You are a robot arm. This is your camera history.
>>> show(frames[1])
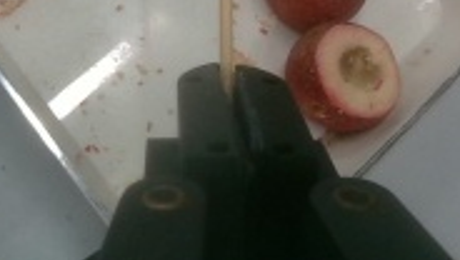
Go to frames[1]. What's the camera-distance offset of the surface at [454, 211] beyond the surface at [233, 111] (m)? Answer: About 0.078 m.
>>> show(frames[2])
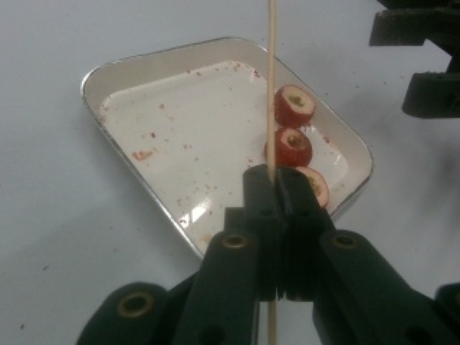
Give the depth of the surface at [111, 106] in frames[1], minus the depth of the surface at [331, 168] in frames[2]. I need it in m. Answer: -0.077 m.
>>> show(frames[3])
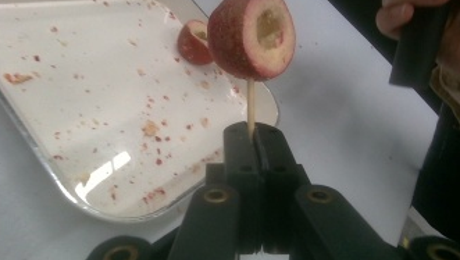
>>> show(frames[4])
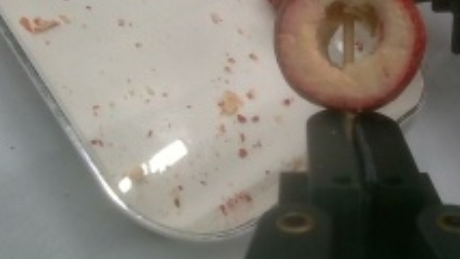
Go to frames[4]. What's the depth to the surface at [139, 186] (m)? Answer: About 0.145 m.
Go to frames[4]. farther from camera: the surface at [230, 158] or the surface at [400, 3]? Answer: The surface at [230, 158].
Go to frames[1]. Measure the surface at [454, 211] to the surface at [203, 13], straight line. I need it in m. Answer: About 0.095 m.
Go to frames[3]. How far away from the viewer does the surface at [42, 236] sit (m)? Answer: About 0.114 m.
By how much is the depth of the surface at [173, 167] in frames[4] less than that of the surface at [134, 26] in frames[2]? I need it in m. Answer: 0.092 m.
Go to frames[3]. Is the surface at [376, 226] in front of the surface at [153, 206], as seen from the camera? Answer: No.
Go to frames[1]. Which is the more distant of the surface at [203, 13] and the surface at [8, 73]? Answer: The surface at [203, 13].
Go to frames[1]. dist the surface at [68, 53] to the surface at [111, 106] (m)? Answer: About 0.018 m.
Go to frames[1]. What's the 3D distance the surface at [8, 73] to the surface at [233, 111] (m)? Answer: About 0.070 m.
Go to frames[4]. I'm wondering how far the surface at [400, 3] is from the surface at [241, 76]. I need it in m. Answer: About 0.102 m.
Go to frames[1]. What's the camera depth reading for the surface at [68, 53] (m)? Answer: About 0.140 m.
